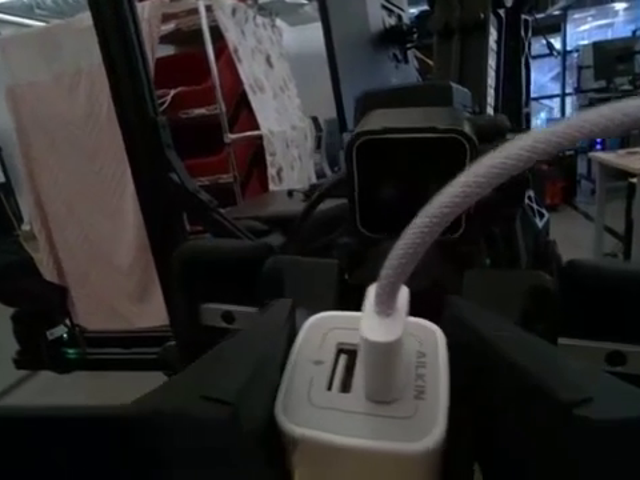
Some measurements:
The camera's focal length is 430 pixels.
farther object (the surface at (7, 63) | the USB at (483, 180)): The surface at (7, 63).
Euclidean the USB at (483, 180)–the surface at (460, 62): 10 inches.
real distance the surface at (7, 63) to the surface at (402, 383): 105 inches.
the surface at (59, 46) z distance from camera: 78 inches.
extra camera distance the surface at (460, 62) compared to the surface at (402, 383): 8 inches.
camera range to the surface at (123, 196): 82 inches.
